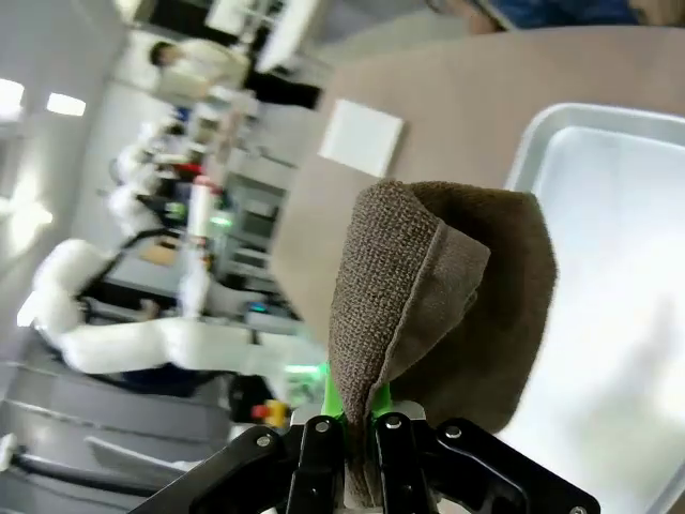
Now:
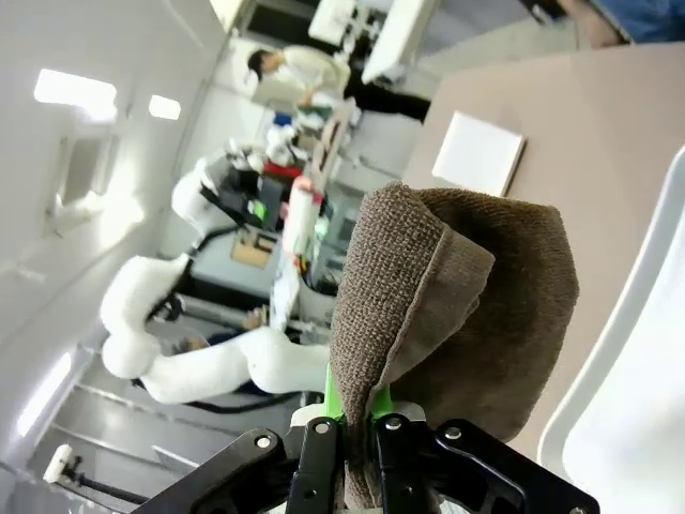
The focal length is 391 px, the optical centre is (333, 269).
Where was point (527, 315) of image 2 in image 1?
moved
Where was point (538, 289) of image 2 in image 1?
moved
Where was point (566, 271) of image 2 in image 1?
moved
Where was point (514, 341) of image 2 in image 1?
moved
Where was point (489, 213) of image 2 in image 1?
moved
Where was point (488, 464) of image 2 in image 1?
on the gripper
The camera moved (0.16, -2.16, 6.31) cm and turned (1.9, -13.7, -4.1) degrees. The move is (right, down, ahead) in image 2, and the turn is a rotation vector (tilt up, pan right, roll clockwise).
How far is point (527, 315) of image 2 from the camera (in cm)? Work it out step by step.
Match in image 1: it moved, so can't triangulate
Depth by eye ~ 14.0 cm
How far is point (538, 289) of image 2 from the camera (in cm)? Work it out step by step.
Match in image 1: it moved, so can't triangulate
Depth by eye ~ 13.5 cm
